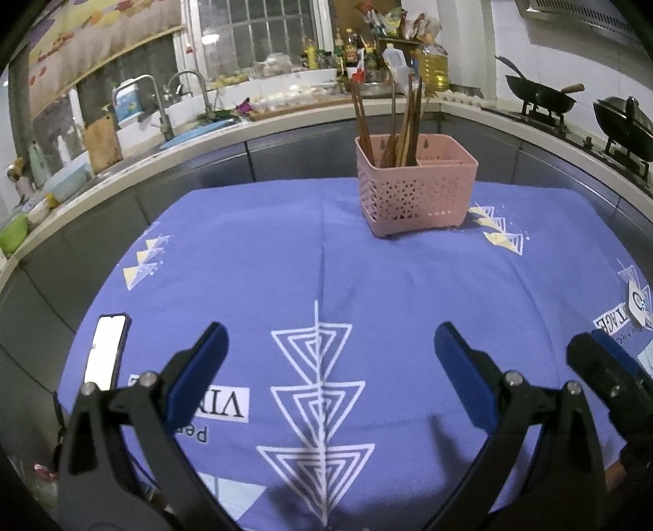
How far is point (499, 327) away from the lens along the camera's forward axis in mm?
223

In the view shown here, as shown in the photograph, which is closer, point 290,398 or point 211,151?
point 290,398

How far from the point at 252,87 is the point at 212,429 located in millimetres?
1273

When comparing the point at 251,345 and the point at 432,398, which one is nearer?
the point at 432,398

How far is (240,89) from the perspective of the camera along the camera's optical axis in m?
0.928

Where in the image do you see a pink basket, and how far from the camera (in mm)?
[415,186], 297 mm

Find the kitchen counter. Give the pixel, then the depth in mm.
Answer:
(286, 118), 650 mm

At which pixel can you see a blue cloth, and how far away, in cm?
(286, 266), 32.5 cm

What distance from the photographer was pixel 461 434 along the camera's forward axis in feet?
0.521

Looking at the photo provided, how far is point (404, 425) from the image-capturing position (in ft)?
0.580

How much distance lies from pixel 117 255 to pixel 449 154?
0.984 metres

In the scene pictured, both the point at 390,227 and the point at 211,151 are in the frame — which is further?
the point at 211,151

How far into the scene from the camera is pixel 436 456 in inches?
5.93

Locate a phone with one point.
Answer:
(107, 352)

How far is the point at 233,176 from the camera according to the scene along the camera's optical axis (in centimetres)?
69.7

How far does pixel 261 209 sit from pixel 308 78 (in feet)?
3.266

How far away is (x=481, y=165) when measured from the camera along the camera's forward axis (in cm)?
74.2

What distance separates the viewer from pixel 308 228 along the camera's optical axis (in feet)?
1.242

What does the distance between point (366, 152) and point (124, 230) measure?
77.9cm

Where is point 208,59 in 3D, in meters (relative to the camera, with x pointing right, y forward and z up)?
(-0.618, 0.868, 1.059)

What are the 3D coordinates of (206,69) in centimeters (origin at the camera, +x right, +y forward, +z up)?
(-62.7, 89.6, 99.9)
